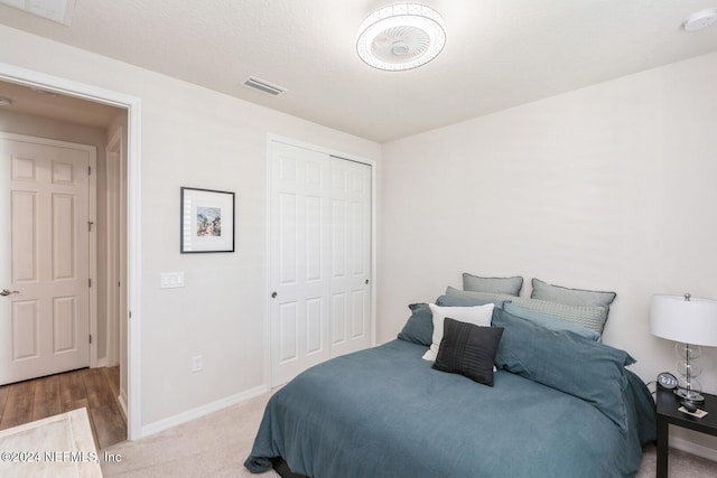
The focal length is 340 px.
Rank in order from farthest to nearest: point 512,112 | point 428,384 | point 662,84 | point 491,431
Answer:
point 512,112
point 662,84
point 428,384
point 491,431

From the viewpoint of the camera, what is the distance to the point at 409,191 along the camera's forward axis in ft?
12.5

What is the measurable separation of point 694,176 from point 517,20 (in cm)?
154

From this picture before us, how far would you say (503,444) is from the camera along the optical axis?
4.45ft

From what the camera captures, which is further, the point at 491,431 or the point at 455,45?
the point at 455,45

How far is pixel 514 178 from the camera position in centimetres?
299

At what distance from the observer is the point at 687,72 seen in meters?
2.18

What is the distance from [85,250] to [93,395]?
1.48 meters

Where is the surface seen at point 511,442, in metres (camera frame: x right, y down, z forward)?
(0.61, 0.82, 1.37)

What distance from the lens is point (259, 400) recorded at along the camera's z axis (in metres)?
2.93

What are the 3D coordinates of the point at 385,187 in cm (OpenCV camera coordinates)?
(33, -62, 409)

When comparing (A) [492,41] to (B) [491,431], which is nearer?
(B) [491,431]

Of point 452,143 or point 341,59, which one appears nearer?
point 341,59

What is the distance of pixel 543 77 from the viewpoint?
2426mm

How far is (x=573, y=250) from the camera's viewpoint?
2.64 metres

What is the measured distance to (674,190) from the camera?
222cm

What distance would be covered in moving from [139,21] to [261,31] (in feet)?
2.09

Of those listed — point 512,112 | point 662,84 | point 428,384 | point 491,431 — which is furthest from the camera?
point 512,112

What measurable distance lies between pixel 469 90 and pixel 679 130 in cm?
136

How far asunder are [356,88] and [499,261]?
1.91 m

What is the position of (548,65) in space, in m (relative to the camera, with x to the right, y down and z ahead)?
(1.25, -1.15, 2.26)

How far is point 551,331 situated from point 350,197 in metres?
2.42

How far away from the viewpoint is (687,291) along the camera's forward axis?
7.09 ft
